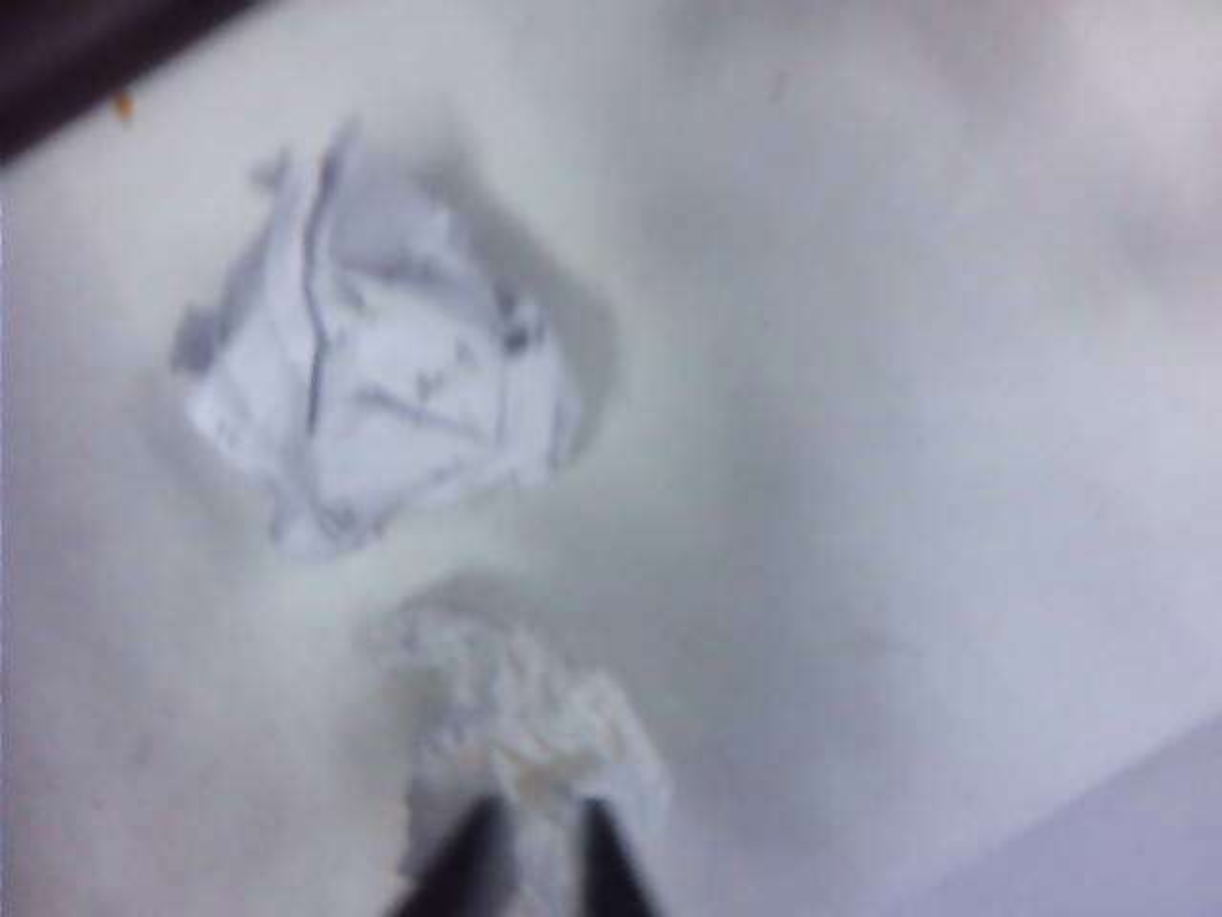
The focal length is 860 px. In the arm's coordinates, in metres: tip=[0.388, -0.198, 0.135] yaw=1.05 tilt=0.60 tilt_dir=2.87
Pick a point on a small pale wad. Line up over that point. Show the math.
Small pale wad: at (547, 734)
Where the gripper would land: (604, 731)
Error right in the picture ≈ -0.008 m
Error up in the picture ≈ -0.001 m
Picture right, in the arm's axes = (cos(yaw), sin(yaw)) = (cos(1.05), sin(1.05)) = (0.498, 0.867)
Picture up, in the arm's axes = (-sin(yaw), cos(yaw)) = (-0.867, 0.498)
Move = error right × picture right + error up × picture up = -0.008 × (0.498, 0.867) + (-0.001) × (-0.867, 0.498) = (-0.003, -0.007) m
Target = tip + move = (0.388, -0.198) + (-0.003, -0.007) = (0.385, -0.205) m
Distance to move = √((-0.003)² + (-0.007)²) = 0.008 m
Already lined up (within 0.02 m)? 0.008 < 0.02, so yes
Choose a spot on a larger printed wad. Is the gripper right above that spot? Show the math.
Larger printed wad: at (375, 394)
Where the gripper would land: (604, 731)
Error right in the picture ≈ -0.026 m
Error up in the picture ≈ 0.047 m
Picture right, in the arm's axes = (cos(yaw), sin(yaw)) = (cos(1.05), sin(1.05)) = (0.498, 0.867)
Picture up, in the arm's axes = (-sin(yaw), cos(yaw)) = (-0.867, 0.498)
Move = error right × picture right + error up × picture up = -0.026 × (0.498, 0.867) + 0.047 × (-0.867, 0.498) = (-0.054, 0.001) m
Target = tip + move = (0.388, -0.198) + (-0.054, 0.001) = (0.334, -0.197) m
Distance to move = √((-0.054)² + 0.001²) = 0.054 m
Lined up (within 0.02 m)? 0.054 ≥ 0.02, so no
